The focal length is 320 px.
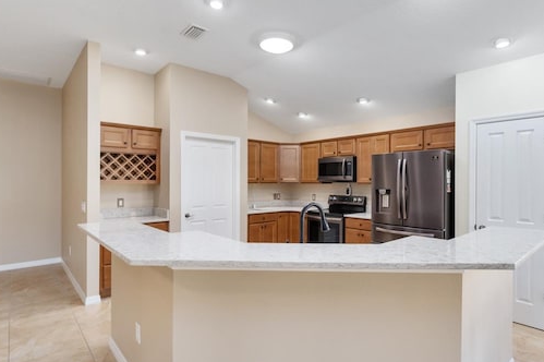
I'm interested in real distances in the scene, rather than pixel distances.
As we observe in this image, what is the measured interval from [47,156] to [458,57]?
5.90 m

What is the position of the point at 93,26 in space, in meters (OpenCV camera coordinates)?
(-1.71, -1.49, 3.30)

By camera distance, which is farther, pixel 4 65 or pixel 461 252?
pixel 4 65

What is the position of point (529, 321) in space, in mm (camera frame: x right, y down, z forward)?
(2493, 1357, 2872)

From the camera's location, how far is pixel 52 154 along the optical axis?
17.7 ft

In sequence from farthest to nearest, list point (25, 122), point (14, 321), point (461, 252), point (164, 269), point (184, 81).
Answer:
point (25, 122) > point (184, 81) > point (14, 321) > point (164, 269) > point (461, 252)

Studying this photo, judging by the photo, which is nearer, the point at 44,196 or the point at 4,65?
the point at 4,65

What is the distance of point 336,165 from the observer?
5.37 metres

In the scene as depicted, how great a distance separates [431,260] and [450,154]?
9.31 ft

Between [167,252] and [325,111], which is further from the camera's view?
[325,111]

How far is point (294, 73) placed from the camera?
4.32 meters

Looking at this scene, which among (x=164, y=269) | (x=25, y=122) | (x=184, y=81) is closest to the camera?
(x=164, y=269)

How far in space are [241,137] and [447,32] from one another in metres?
3.00

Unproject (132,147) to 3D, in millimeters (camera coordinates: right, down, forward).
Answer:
(-1779, -424, 4321)

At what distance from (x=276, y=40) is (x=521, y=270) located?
333cm

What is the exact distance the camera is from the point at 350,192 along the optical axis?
5.57 meters

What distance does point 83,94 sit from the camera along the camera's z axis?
3.92 metres

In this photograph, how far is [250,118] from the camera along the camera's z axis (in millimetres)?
6106

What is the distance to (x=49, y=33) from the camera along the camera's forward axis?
3452mm

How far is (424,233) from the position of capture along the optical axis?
11.7ft

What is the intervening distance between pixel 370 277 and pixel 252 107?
4.85m

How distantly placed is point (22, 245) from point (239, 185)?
3.43 meters

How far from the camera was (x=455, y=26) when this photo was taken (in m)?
2.73
